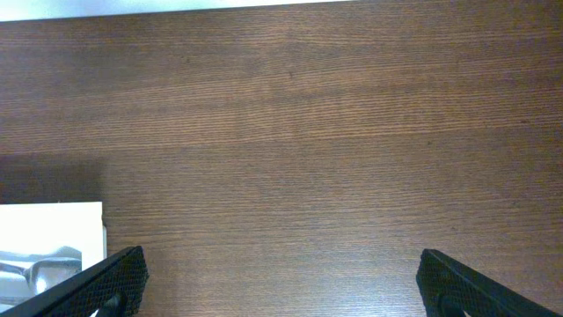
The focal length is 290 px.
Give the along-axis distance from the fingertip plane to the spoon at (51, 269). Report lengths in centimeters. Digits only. 13.5
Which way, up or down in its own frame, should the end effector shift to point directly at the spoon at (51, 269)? down
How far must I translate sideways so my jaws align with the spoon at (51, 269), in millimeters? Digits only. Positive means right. -227
